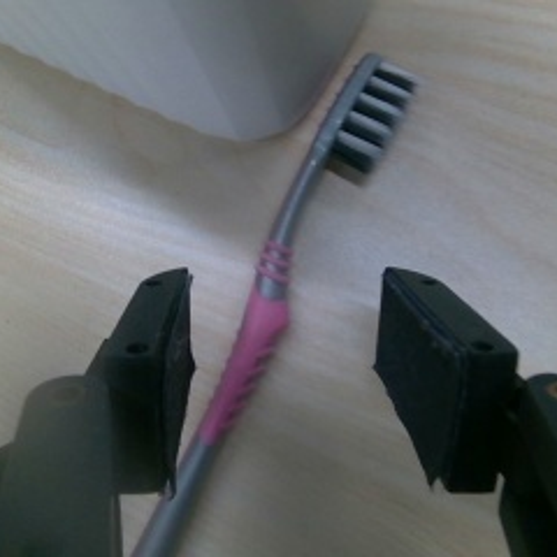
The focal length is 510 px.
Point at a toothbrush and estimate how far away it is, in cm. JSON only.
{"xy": [365, 112], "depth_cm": 13.5}
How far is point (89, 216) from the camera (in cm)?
14.9
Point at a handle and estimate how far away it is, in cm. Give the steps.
Location: (268, 312)
Edge pixels: (220, 439), (272, 300)
Size in pixels = √((272 - 220)² + (439 - 300)²) = 148 px
True size ≈ 3.7 cm
Depth = focal length × true size / size in pixels = 510 × 3.7 / 148 = 12.8 cm
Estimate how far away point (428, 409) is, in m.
0.079
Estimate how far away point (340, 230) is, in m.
0.134
